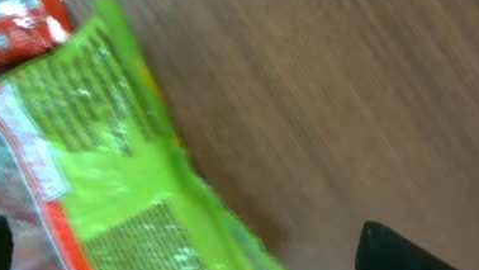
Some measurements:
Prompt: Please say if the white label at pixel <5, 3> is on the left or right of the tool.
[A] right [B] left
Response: [B] left

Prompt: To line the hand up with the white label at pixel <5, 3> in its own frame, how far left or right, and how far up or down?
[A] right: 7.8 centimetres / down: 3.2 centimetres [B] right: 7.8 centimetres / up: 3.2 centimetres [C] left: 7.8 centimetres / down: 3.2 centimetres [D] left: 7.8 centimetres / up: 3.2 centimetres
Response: [D] left: 7.8 centimetres / up: 3.2 centimetres

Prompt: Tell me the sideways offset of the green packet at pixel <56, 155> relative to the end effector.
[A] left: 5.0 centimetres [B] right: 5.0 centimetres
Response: [A] left: 5.0 centimetres

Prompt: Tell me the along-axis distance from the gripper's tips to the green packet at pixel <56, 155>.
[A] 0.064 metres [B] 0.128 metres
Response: [A] 0.064 metres

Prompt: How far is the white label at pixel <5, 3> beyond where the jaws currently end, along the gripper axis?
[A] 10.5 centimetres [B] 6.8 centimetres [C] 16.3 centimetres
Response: [A] 10.5 centimetres

